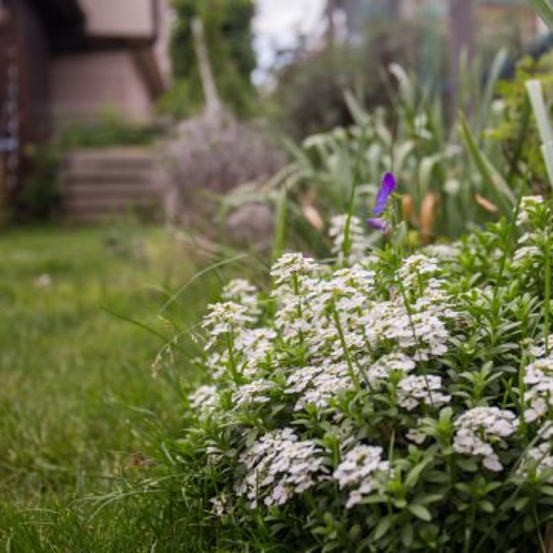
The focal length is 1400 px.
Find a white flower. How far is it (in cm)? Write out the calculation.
Location: (280, 469)
Opposite edges: (235, 492), (318, 447)
Apparent span = sqrt((318 - 235)**2 + (492 - 447)**2) = 94 px
Actual span ~ 5.5 cm
Distance from the camera = focal length * actual span / apparent span = 1400 * 5.5 / 94 = 81.9 cm
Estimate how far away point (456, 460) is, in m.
0.79
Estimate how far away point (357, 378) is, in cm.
84.0
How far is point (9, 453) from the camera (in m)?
1.17
